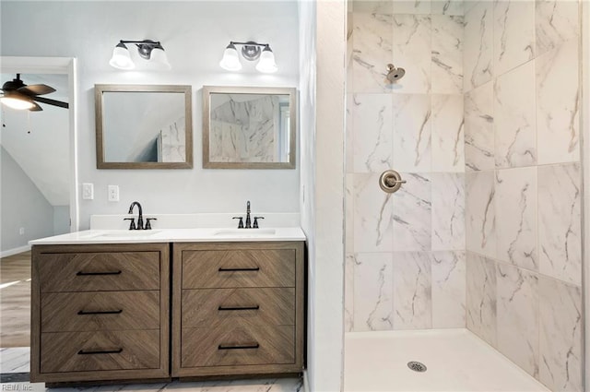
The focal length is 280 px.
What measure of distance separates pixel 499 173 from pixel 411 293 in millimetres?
1011

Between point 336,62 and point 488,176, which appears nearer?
point 336,62

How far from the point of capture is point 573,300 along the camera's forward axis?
1284 mm

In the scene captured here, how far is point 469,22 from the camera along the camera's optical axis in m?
1.98

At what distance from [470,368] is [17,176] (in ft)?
22.5

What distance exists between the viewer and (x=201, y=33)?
2.11 meters

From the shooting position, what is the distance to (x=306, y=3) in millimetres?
1596

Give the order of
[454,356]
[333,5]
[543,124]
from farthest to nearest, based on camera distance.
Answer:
[454,356], [543,124], [333,5]

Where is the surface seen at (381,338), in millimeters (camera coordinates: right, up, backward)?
(626, -1031, -2002)

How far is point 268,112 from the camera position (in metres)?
2.13

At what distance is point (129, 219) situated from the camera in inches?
81.1

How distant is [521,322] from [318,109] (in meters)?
1.69

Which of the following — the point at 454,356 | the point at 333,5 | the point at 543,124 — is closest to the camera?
the point at 333,5

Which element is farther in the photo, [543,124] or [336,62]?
[543,124]

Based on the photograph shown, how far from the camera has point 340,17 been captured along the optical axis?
3.93 ft

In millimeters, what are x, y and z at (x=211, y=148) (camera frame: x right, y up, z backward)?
(-639, 367, -2111)

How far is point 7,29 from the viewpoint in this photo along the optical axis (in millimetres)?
2051

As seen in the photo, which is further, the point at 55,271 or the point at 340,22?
the point at 55,271

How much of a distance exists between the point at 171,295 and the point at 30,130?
449 cm

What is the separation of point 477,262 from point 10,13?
3.85 meters

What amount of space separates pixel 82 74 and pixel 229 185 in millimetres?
1366

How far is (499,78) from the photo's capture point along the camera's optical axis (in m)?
1.73

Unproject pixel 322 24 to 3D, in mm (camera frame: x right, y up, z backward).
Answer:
(118, 747, -1201)
